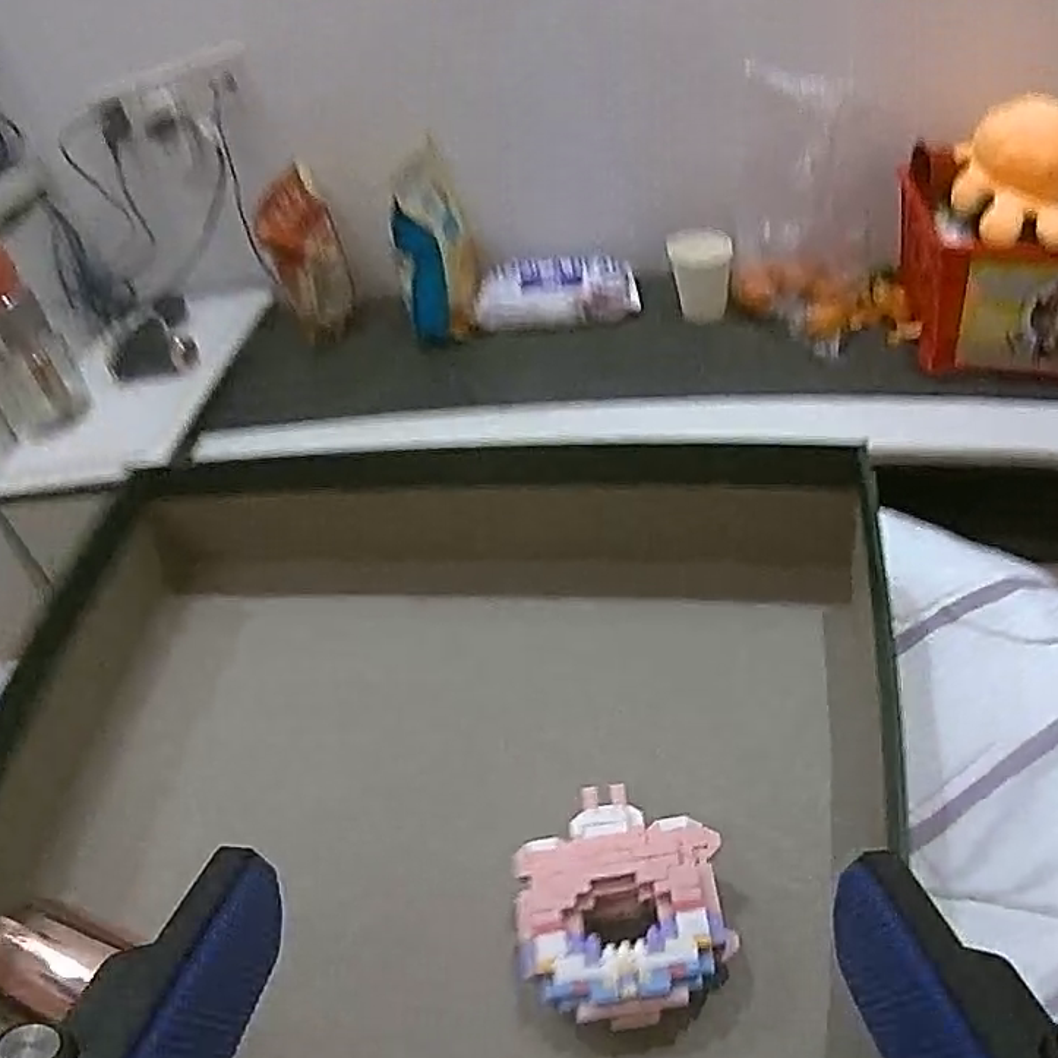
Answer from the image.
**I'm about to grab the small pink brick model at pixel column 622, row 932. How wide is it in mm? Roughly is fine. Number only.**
52

